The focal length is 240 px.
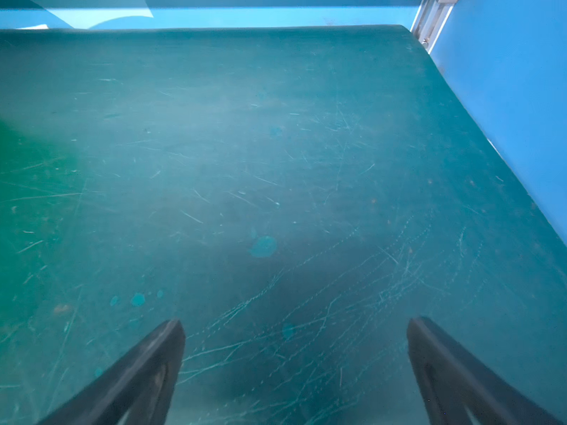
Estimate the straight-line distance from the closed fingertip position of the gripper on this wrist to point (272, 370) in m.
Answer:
0.067

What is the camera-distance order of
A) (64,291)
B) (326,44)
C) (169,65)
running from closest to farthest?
(64,291)
(169,65)
(326,44)

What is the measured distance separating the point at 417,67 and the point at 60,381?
18.05 inches

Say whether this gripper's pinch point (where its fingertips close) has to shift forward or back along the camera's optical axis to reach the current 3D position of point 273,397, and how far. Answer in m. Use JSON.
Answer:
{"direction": "forward", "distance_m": 0.045}

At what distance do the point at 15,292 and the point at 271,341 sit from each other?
17.3 centimetres

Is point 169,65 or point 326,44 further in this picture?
point 326,44

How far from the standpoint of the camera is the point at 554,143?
22.7 cm

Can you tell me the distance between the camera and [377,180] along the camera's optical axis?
0.730 feet

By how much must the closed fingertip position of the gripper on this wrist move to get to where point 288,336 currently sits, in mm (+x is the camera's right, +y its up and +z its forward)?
(1, -27, 61)

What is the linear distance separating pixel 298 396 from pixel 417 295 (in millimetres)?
104

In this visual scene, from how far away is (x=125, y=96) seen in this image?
0.265 meters

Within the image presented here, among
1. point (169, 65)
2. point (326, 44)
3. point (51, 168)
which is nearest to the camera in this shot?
point (51, 168)

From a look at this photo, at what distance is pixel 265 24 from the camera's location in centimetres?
35.8

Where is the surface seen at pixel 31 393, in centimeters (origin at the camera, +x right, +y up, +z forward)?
(-14.0, -9.4, 13.9)

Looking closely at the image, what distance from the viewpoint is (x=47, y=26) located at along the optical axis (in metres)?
0.336

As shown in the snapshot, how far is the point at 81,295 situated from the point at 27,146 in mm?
160

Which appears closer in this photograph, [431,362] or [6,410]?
[431,362]

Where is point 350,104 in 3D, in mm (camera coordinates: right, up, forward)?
(79, 118, 275)

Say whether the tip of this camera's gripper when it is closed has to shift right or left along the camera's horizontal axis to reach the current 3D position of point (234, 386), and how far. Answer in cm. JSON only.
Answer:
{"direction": "left", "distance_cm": 3.2}

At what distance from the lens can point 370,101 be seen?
0.919 ft

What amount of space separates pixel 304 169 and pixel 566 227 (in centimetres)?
26.0

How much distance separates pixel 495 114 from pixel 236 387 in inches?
14.87

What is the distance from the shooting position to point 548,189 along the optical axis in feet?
0.772

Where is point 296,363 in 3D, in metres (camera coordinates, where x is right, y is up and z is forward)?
(0.008, -0.087, 0.150)

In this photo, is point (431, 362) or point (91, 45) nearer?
point (431, 362)

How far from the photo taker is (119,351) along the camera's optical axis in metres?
0.150

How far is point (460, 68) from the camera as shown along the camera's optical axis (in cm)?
32.1
